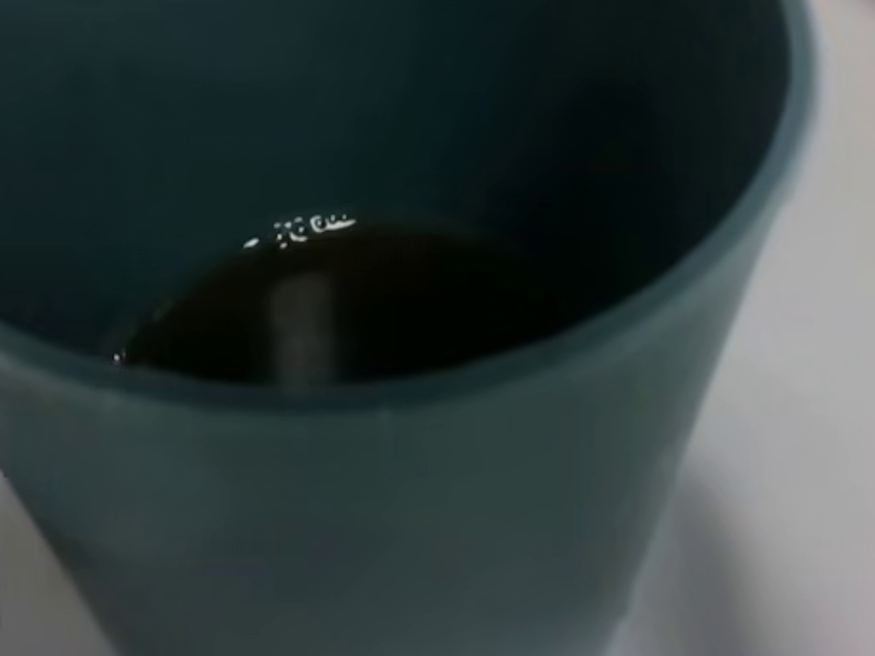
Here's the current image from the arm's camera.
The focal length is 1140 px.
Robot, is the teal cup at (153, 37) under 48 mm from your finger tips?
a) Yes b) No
b
